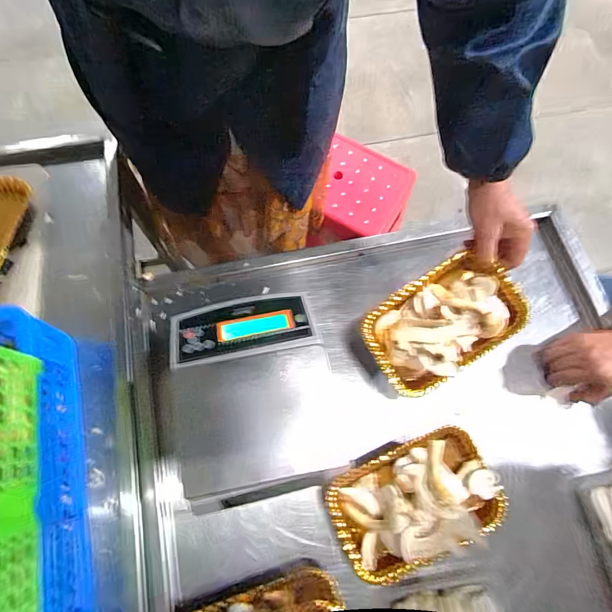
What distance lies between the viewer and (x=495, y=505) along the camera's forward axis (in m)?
0.431

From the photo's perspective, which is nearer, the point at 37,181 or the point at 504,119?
the point at 504,119

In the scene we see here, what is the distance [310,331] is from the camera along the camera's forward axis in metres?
0.489

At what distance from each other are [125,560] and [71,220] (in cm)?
48.9

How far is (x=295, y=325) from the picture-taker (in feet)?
1.612

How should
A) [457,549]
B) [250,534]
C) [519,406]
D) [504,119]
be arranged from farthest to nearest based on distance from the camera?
[519,406] > [250,534] > [457,549] > [504,119]

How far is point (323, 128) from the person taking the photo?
55.7 cm

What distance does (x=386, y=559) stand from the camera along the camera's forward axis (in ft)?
1.404

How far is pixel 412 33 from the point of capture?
3.961ft

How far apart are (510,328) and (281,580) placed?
0.394 metres

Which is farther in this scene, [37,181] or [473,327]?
[37,181]

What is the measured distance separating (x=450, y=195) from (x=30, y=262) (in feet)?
3.654

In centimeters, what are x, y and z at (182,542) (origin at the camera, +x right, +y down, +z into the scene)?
(-14.7, 28.1, 44.6)

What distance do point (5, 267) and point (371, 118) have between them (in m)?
1.165

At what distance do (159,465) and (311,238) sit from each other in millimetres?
561

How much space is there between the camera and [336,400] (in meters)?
0.556

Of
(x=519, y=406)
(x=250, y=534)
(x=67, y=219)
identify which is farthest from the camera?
(x=67, y=219)

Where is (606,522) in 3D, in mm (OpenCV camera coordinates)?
(363, 262, 453)

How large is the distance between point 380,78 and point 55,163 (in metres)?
1.063

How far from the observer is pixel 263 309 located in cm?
51.9

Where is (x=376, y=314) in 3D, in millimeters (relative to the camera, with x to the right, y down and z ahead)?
(89, 11, 468)

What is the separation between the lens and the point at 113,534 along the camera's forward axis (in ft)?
1.442

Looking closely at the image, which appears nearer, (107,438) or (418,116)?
(107,438)
